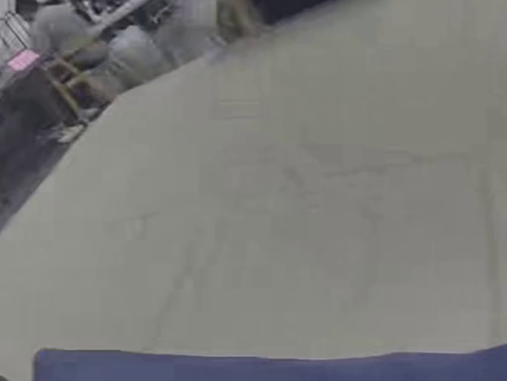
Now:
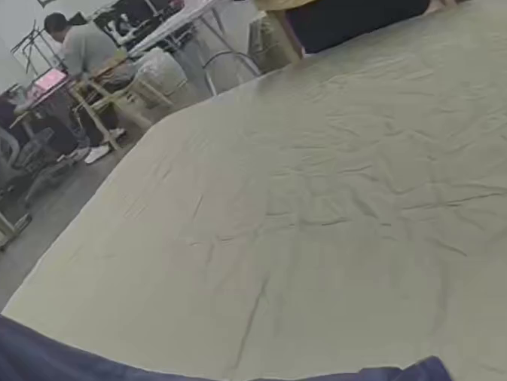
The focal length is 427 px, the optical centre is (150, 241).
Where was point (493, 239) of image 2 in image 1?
[430, 209]
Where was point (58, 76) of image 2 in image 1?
[30, 56]
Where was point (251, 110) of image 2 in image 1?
[200, 84]
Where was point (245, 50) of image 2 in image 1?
[214, 24]
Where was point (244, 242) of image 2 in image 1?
[176, 217]
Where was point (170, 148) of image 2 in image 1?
[124, 124]
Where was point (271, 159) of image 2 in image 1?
[213, 132]
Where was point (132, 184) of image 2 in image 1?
[84, 162]
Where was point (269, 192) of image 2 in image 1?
[207, 165]
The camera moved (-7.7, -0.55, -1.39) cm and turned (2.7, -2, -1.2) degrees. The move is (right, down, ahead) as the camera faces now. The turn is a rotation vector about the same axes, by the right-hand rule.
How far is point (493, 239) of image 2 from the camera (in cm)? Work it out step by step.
In image 1: (430, 209)
Lens distortion: too large to triangulate
Depth ≈ 33.3 cm
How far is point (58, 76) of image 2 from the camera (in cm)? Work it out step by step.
In image 1: (30, 56)
Lens distortion: too large to triangulate
Depth ≈ 386.7 cm
